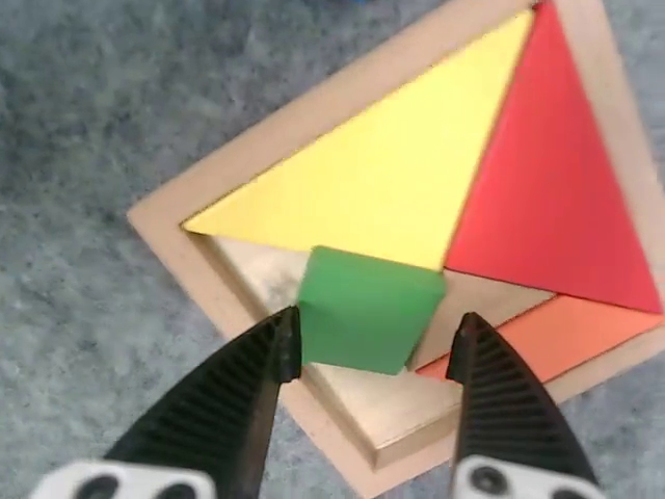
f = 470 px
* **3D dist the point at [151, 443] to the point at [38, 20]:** 9.7 cm
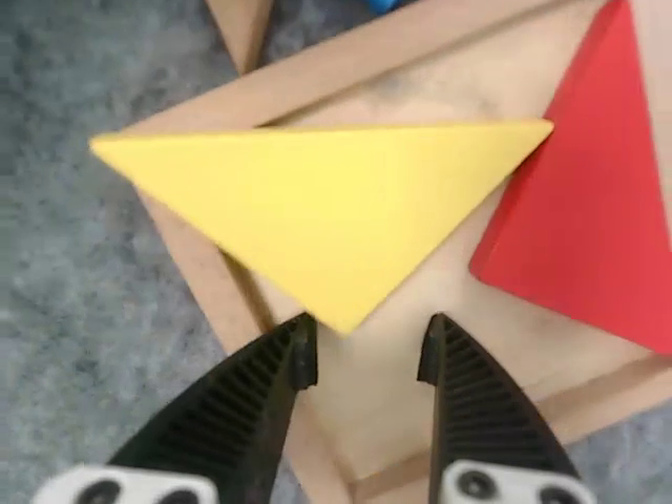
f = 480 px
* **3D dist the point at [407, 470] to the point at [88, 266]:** 10.0 cm
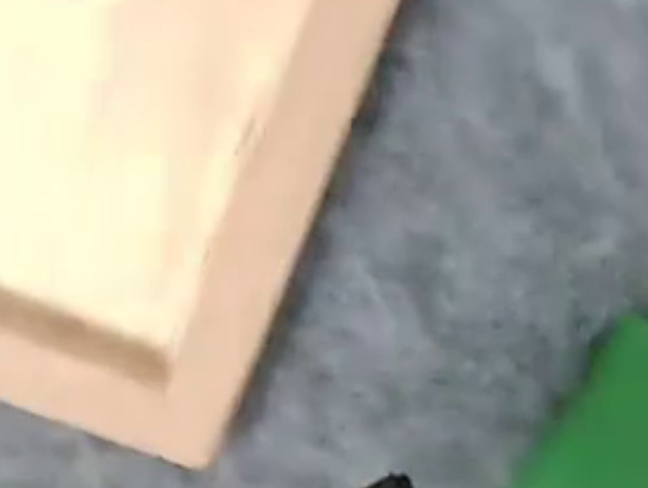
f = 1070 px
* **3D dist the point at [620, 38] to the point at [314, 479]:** 7.7 cm
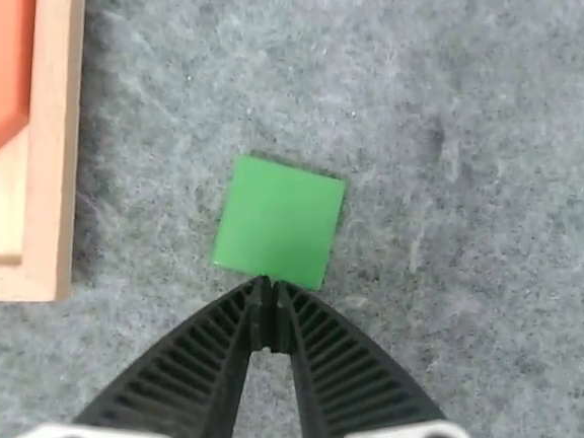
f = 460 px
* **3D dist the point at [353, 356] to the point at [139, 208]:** 8.1 cm
